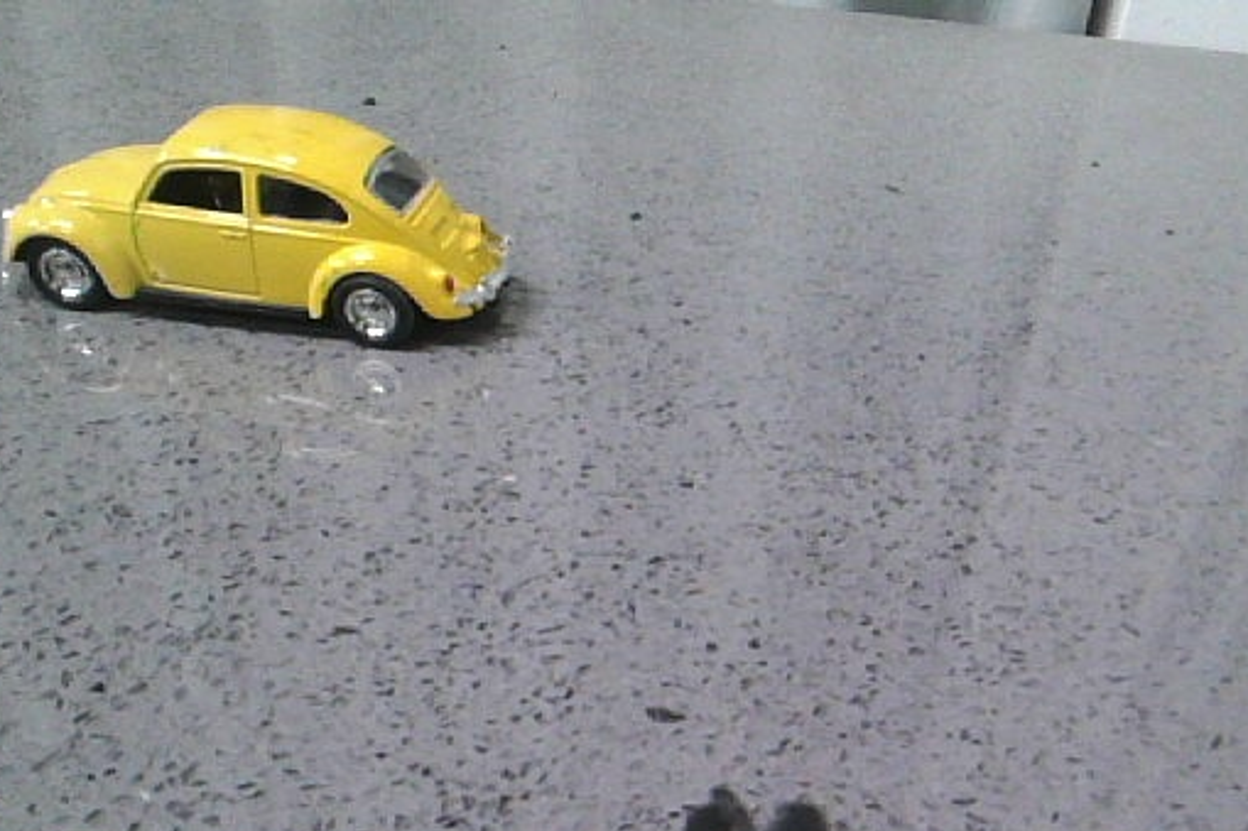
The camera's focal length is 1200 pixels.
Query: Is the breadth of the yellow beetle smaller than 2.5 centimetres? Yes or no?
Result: no
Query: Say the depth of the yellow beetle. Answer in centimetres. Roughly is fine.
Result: 26 centimetres
